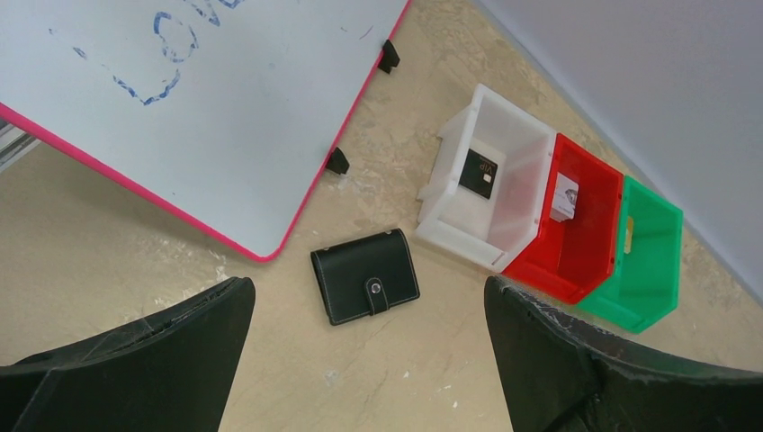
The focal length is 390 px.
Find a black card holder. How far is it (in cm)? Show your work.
Location: (363, 267)
Edge pixels: (320, 289), (412, 263)
Apparent size = √((412 - 320)² + (289 - 263)²) = 96 px
Real size ≈ 10.4 cm
Distance = focal length × real size / apparent size = 390 × 10.4 / 96 = 42.2 cm
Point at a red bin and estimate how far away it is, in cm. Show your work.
Location: (565, 263)
Edge pixels: (548, 293), (602, 161)
Apparent size = √((602 - 548)² + (293 - 161)²) = 143 px
Real size ≈ 18.3 cm
Distance = focal length × real size / apparent size = 390 × 18.3 / 143 = 49.9 cm
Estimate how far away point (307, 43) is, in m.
0.342
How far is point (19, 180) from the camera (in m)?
0.321
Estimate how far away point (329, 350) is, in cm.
39.4
